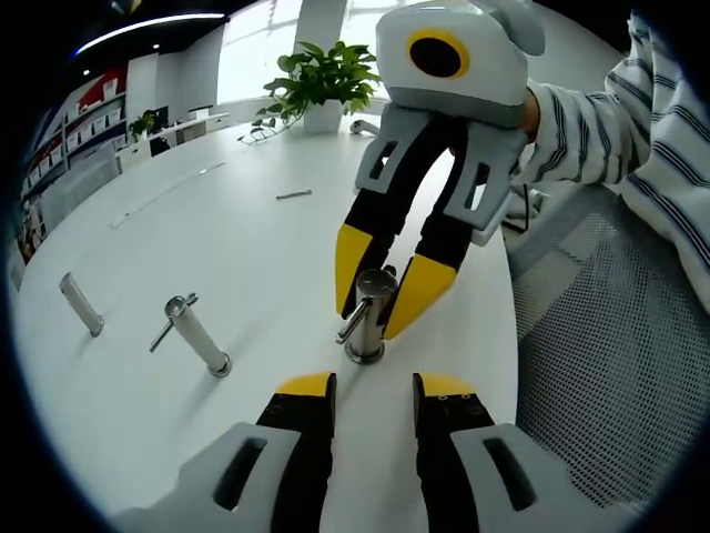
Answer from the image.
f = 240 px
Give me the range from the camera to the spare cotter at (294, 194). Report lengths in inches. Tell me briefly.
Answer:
Approximately 12.0 in.
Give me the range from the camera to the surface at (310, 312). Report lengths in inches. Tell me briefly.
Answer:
Approximately 6.7 in.
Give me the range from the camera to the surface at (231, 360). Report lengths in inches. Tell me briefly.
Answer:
Approximately 5.1 in.
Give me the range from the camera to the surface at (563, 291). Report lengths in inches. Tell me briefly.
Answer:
Approximately 7.6 in.
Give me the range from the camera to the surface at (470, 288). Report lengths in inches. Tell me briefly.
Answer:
Approximately 8.4 in.
